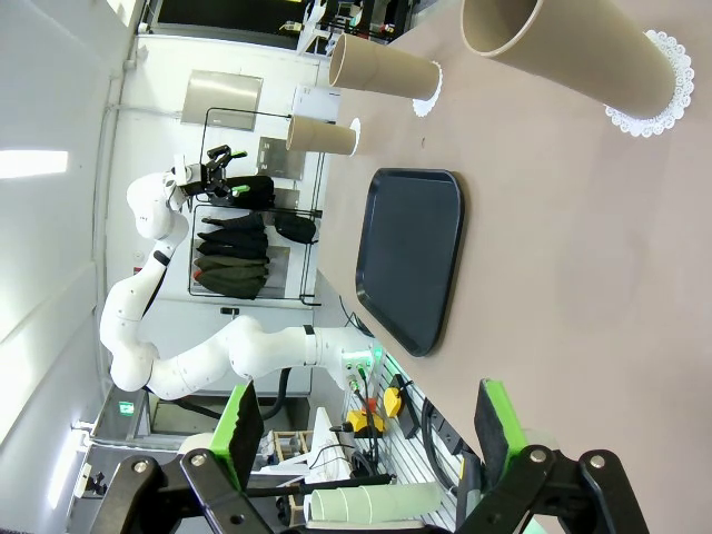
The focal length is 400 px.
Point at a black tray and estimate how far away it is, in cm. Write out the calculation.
Position in the image: (414, 216)
Opposite edges: (394, 336), (421, 169)
Size in pixels = sqrt((421 - 394)**2 + (336 - 169)**2) = 169 px
Actual size ~ 26.6 cm
Distance from the camera = focal length * actual size / size in pixels = 400 * 26.6 / 169 = 63.0 cm
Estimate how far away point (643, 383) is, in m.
0.242
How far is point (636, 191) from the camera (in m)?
0.257
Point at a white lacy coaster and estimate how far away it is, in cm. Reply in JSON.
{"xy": [636, 127], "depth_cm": 25.1}
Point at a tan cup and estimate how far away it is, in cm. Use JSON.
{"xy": [364, 66], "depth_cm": 52.3}
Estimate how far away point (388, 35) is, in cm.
266.8
